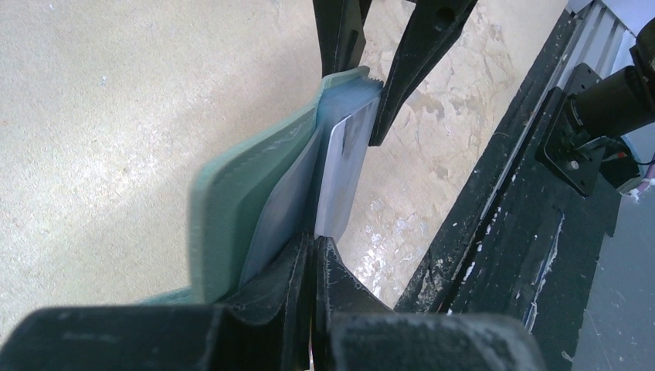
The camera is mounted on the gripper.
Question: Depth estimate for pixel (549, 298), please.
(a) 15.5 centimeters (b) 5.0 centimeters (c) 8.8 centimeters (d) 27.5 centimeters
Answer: d

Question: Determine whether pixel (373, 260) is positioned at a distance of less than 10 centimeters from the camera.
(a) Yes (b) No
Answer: b

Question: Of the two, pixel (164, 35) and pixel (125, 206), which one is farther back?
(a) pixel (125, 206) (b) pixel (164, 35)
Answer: b

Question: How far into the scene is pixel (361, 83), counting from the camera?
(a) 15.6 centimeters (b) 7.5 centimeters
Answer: a

